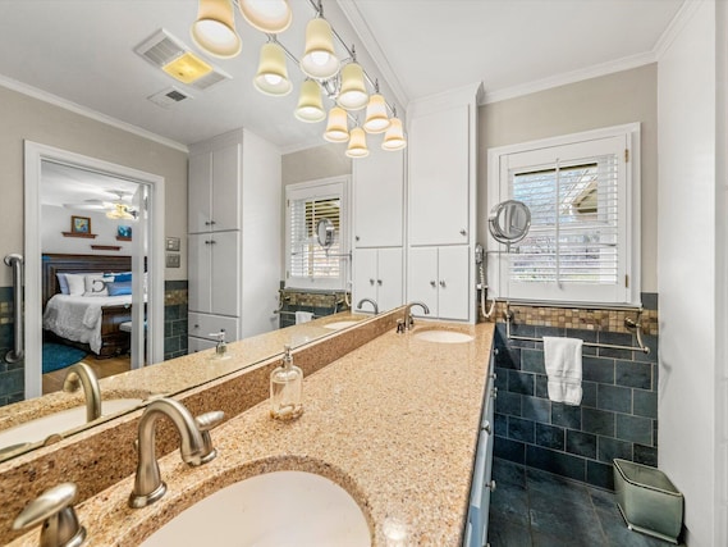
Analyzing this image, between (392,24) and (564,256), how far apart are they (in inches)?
62.0

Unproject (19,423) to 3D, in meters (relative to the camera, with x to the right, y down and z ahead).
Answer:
(-0.55, 0.24, 0.44)

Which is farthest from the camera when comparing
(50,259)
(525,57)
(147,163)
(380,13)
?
(525,57)

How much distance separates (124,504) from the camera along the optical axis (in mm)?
422

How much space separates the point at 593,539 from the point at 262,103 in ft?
7.51

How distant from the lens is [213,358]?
757 mm

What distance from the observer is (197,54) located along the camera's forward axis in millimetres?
710

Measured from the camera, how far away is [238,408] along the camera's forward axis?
0.73 metres

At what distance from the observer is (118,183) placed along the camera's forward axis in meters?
0.58

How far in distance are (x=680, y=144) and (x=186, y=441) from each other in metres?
2.18

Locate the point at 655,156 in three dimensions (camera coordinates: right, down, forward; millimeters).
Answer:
(1554, -625, 1697)

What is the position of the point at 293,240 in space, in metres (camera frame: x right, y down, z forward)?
(-0.26, -0.12, 1.05)

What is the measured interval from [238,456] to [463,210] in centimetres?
178

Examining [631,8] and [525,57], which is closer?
[631,8]

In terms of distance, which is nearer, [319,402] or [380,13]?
[319,402]

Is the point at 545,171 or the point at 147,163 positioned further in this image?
the point at 545,171

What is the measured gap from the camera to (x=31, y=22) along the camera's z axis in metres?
0.46

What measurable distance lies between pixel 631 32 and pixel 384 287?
1.76 metres

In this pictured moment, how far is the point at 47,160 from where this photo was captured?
18.8 inches

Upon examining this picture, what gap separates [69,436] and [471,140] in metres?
2.16

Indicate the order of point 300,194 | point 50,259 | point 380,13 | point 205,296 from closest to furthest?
point 50,259 < point 205,296 < point 300,194 < point 380,13

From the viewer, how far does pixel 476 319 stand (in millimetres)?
2004

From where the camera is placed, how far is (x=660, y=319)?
1653 mm
